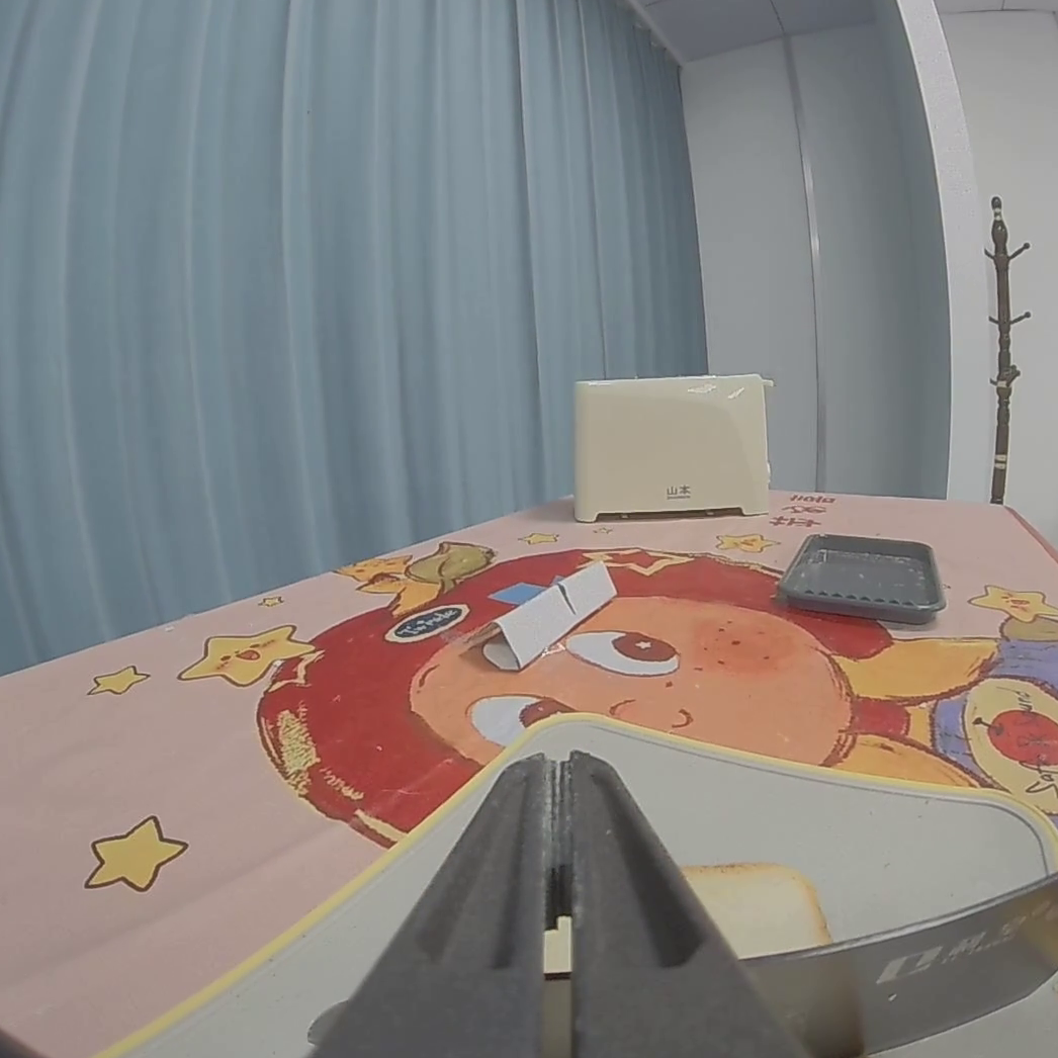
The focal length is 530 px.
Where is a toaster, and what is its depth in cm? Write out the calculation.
Pixel: (671, 447)
Edge pixels: (574, 452), (768, 443)
Size in pixels = √((768 − 574)² + (452 − 443)²) = 194 px
True size ≈ 22.2 cm
Distance = focal length × true size ÷ size in pixels = 530 × 22.2 ÷ 194 = 60.6 cm
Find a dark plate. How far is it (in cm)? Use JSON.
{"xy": [862, 572], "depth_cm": 34.2}
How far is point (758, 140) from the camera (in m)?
2.34
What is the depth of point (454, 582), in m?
0.42
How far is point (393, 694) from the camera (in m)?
0.25
